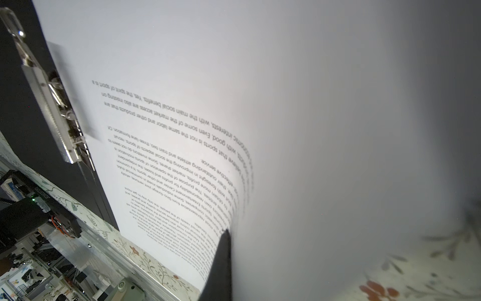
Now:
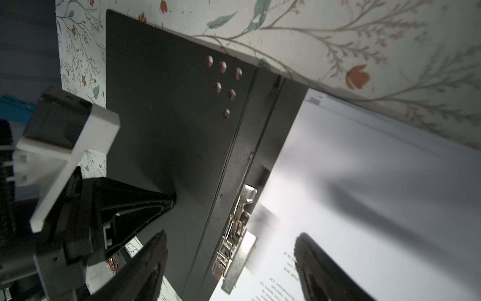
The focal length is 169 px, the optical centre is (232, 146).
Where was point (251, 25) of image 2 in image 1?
out of view
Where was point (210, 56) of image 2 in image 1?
out of view
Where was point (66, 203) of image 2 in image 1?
out of view
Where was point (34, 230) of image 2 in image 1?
out of view
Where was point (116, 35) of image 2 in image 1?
out of view
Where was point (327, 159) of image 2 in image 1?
out of view
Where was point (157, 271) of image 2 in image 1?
on the gripper
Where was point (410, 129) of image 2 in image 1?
out of view
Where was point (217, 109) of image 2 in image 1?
out of view
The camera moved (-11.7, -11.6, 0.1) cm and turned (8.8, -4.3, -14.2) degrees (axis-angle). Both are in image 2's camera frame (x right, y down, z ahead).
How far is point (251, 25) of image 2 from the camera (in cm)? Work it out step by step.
Same point in image 1: out of view, so can't triangulate
Depth ≈ 11.7 cm
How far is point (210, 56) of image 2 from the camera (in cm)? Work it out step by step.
Same point in image 1: out of view, so can't triangulate
Depth ≈ 13.9 cm
